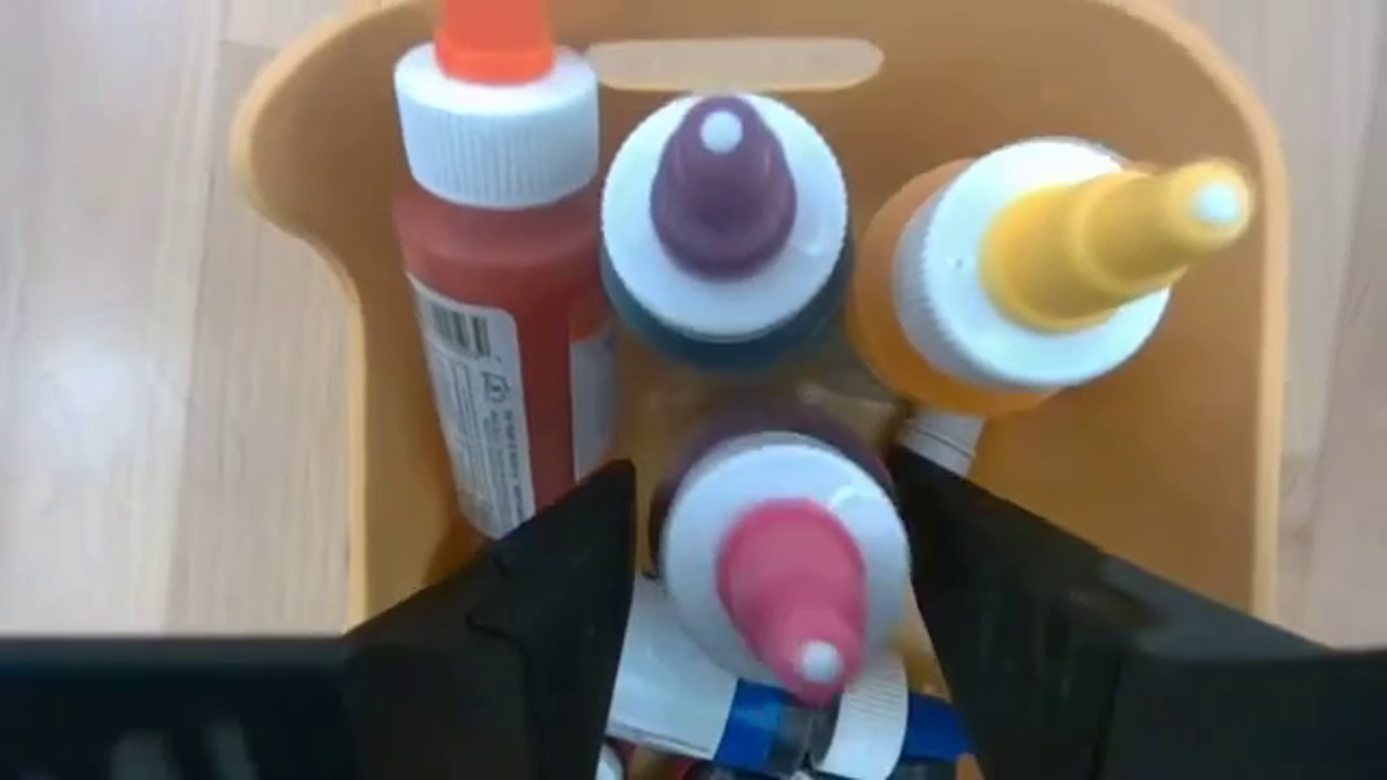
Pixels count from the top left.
- the food coloring bottle width (real) (cm): 2.8
- real distance the pink-tipped bottle located at (785, 551) to the food coloring bottle located at (716, 241) (cm): 3.3
